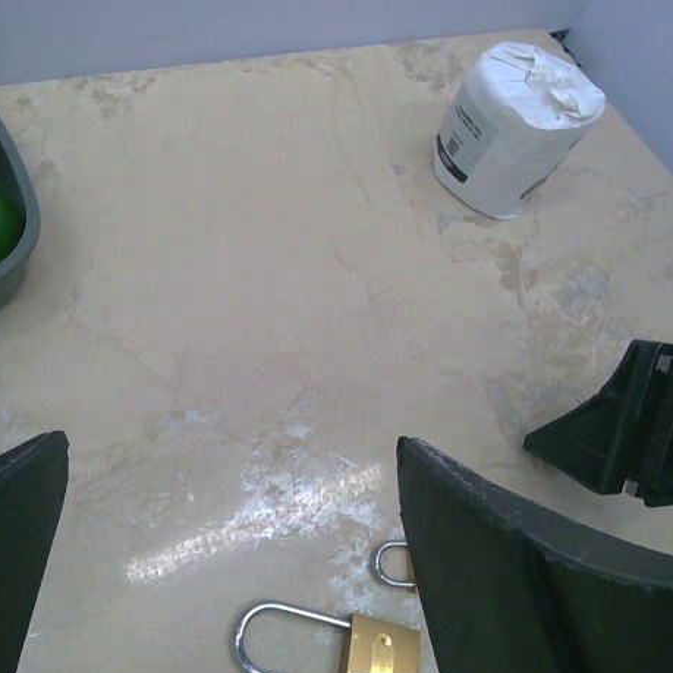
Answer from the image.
### tool tip to the padlock at (380, 651), distance please
Answer in mm. Answer in a sentence.
Measured at the fingertips, my distance to the padlock at (380, 651) is 260mm.

